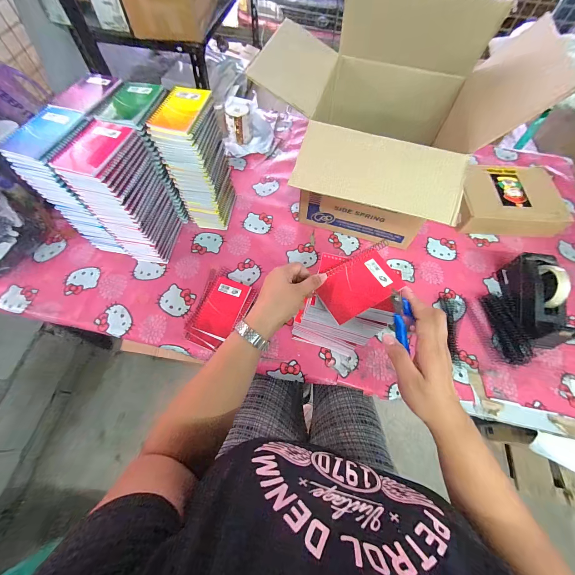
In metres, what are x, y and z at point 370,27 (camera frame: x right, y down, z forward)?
(0.176, -0.558, 0.565)

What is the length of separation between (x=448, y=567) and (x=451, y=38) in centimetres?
82.7

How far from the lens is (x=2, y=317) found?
2.861 ft

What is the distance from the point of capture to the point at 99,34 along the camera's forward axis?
0.913 metres

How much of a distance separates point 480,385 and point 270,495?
53.9cm

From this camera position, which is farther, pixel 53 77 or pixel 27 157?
pixel 53 77

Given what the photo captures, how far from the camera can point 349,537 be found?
0.222 metres

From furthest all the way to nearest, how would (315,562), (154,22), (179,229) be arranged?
(154,22)
(179,229)
(315,562)

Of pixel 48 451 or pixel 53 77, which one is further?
pixel 48 451

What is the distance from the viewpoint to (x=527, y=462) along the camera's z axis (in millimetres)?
1014

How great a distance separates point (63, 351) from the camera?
43.44 inches

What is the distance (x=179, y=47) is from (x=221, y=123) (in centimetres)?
31.6

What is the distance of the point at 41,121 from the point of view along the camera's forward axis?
494mm

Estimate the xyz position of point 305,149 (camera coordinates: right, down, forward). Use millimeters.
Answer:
(33, -255, 493)

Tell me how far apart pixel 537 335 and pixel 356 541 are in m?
0.598

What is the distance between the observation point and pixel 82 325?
61.0cm

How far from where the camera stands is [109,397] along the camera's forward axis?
1.167 metres

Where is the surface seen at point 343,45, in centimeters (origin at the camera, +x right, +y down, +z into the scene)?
(12.7, -54.9, 59.9)

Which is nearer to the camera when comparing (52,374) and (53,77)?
(53,77)

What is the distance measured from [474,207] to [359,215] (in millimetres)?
311

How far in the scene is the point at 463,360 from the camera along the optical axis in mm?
597

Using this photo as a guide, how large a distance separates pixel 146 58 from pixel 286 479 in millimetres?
1766

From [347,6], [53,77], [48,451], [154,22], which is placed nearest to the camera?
[347,6]
